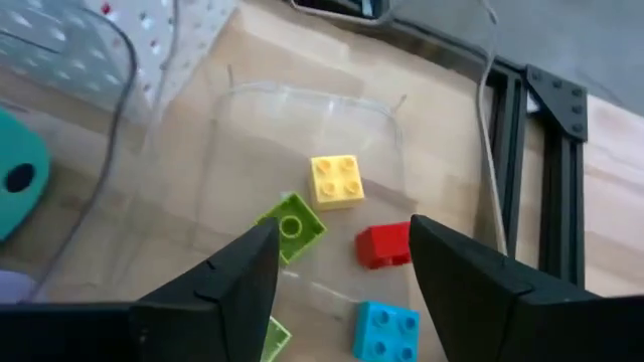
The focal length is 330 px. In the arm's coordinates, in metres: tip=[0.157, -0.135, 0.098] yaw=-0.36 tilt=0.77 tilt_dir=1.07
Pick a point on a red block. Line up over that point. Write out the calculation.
Red block: at (383, 244)
Going straight down, the gripper lands at: (311, 277)
Error right in the image ≈ 0.044 m
Error up in the image ≈ 0.020 m
Image right, in the arm's axes = (cos(yaw), sin(yaw)) = (cos(-0.36), sin(-0.36)) = (0.936, -0.352)
Image up, in the arm's axes = (-sin(yaw), cos(yaw)) = (0.352, 0.936)
Move = error right * image right + error up * image up = 0.044 * (0.936, -0.352) + 0.020 * (0.352, 0.936) = (0.048, 0.003) m
Target = tip + move = (0.157, -0.135) + (0.048, 0.003) = (0.205, -0.132) m
Length of the move = sqrt(0.048^2 + 0.003^2) = 0.048 m
Lined up before moving (within 0.02 m)? 0.048 >= 0.02, so no
